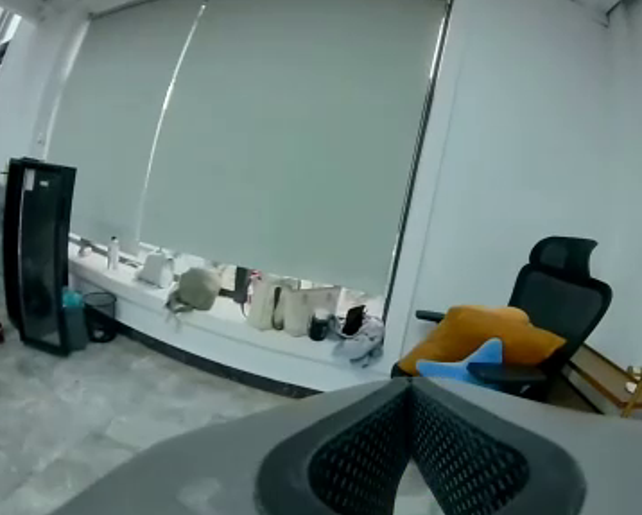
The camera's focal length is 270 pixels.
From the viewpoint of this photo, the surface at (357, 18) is 1.298 m away.
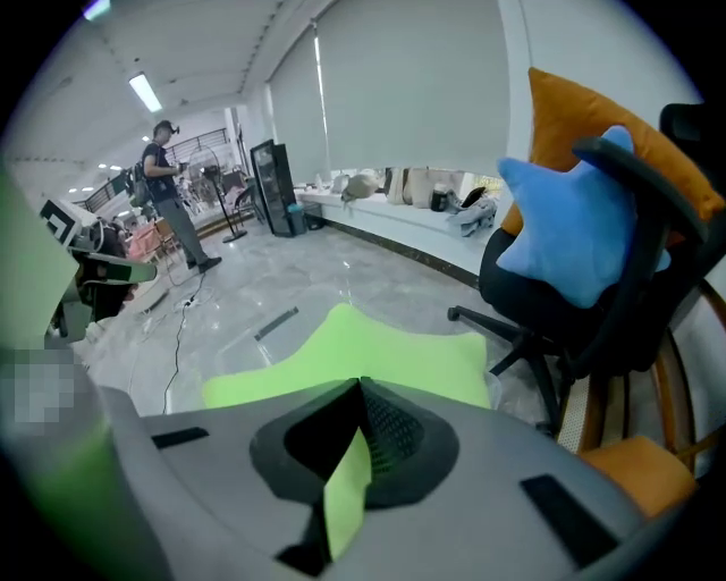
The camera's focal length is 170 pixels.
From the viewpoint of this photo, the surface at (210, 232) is 2.523 m away.
